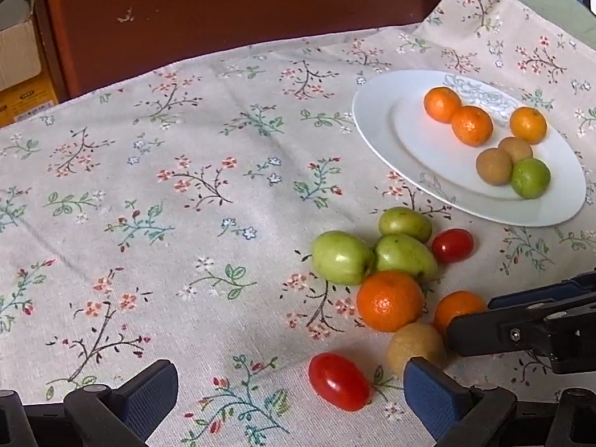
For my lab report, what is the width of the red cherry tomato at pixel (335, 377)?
2.1 centimeters
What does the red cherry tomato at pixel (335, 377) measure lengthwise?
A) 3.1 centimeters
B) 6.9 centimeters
A
